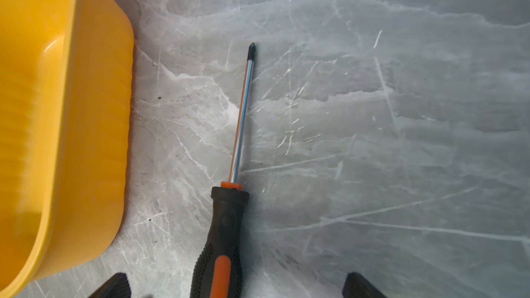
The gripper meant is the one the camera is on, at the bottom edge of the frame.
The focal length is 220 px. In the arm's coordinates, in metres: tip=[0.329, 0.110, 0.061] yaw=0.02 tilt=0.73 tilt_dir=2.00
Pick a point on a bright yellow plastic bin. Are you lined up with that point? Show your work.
Bright yellow plastic bin: pixel (37, 74)
Going straight down, the gripper lands at: (265, 259)
Error right in the image ≈ -0.256 m
Error up in the image ≈ 0.170 m
Image right, in the arm's axes = (cos(yaw), sin(yaw)) = (cos(0.02), sin(0.02)) = (1.000, 0.020)
Image up, in the arm's axes = (-sin(yaw), cos(yaw)) = (-0.020, 1.000)
Move = error right × image right + error up × image up = -0.256 × (1.000, 0.020) + 0.170 × (-0.020, 1.000) = (-0.259, 0.165) m
Goal = tip + move = (0.329, 0.110) + (-0.259, 0.165) = (0.070, 0.275) m
Distance to move = √((-0.259)² + 0.165²) = 0.307 m
Lined up (within 0.02 m)? 0.307 ≥ 0.02, so no
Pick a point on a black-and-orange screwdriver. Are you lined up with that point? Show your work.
Black-and-orange screwdriver: pixel (218, 275)
Going straight down, the gripper lands at: (265, 259)
Error right in the image ≈ -0.020 m
Error up in the image ≈ -0.005 m
Image right, in the arm's axes = (cos(yaw), sin(yaw)) = (cos(0.02), sin(0.02)) = (1.000, 0.020)
Image up, in the arm's axes = (-sin(yaw), cos(yaw)) = (-0.020, 1.000)
Move = error right × image right + error up × image up = -0.020 × (1.000, 0.020) + (-0.005) × (-0.020, 1.000) = (-0.020, -0.005) m
Goal = tip + move = (0.329, 0.110) + (-0.020, -0.005) = (0.309, 0.105) m
Distance to move = √((-0.020)² + (-0.005)²) = 0.021 m
Lined up (within 0.02 m)? 0.021 ≥ 0.02, so no
